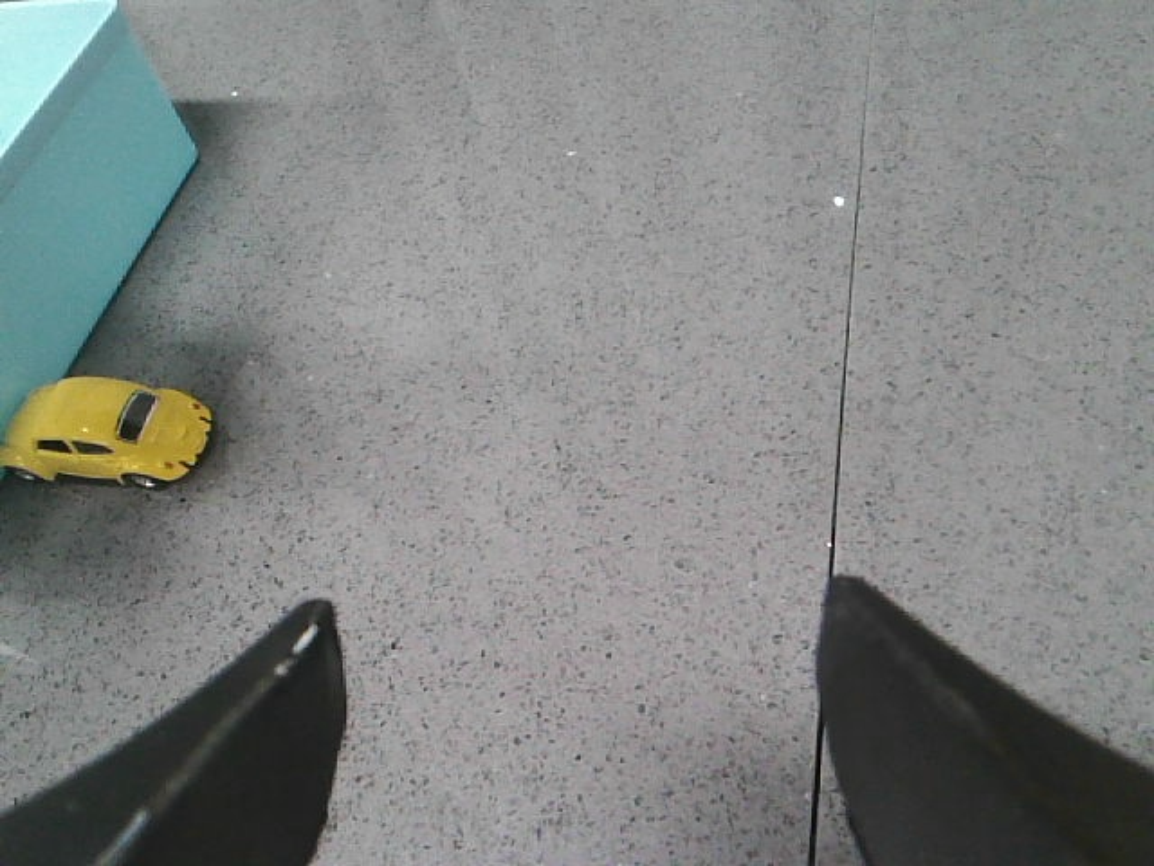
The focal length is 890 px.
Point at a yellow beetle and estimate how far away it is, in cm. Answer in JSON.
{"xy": [121, 432], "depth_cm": 40.4}
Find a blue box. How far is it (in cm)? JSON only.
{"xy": [98, 152], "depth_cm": 47.5}
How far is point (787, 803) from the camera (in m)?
0.298
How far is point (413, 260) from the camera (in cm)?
47.4
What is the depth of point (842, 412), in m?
0.374
